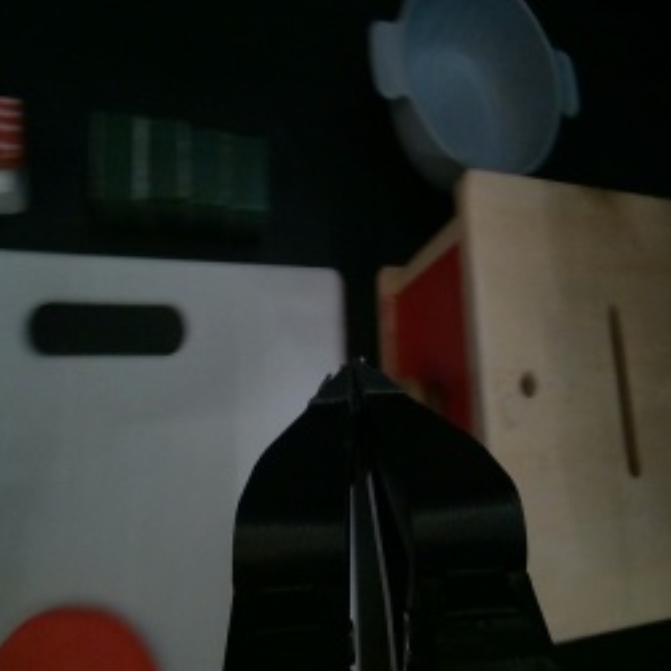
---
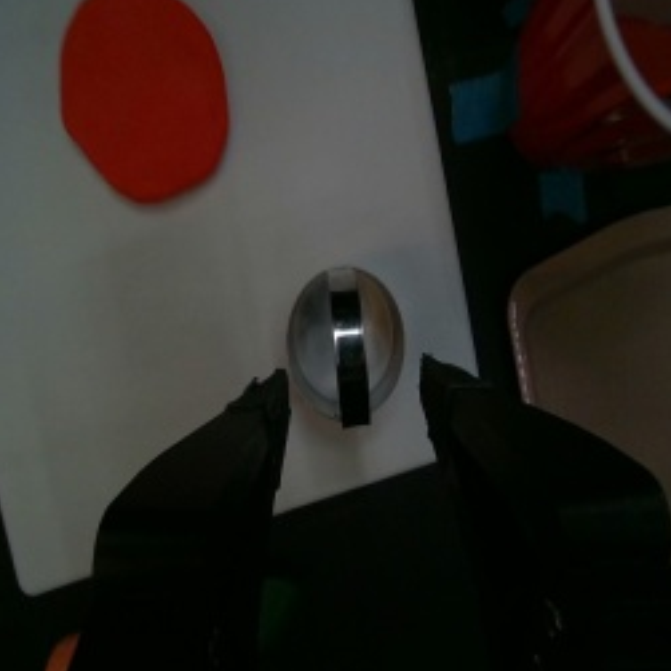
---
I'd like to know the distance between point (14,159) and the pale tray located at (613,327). 0.327 m
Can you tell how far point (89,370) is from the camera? 0.221 m
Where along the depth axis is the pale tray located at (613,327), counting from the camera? 0.227 m
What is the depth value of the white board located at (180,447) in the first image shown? 0.228 m
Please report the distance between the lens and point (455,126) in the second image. 0.224 m
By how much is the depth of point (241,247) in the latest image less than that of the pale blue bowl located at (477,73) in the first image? 0.124 m
